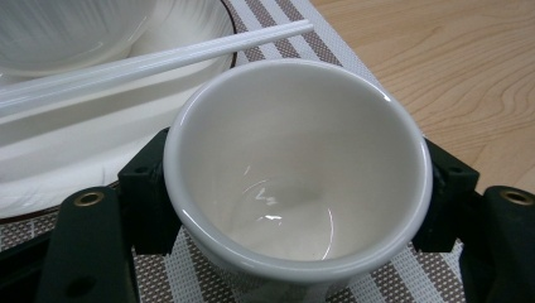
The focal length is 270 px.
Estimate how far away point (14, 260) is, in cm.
6.3
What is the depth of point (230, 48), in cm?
13.8
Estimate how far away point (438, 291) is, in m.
0.115
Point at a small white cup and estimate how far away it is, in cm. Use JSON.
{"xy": [297, 171], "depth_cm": 11.8}
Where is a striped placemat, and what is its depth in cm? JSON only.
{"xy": [404, 278], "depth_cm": 11.7}
